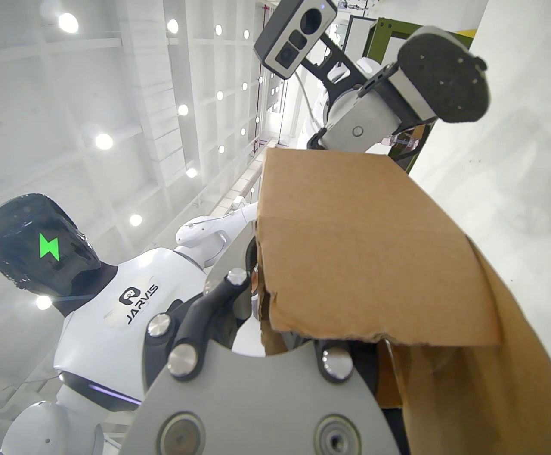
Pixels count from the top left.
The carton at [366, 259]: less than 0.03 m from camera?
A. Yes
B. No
B
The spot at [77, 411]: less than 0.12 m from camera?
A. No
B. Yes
A
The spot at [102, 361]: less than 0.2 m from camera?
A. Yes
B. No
B
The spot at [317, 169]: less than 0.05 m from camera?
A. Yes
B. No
B
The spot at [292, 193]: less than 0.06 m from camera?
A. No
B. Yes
A
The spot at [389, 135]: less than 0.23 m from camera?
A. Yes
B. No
A
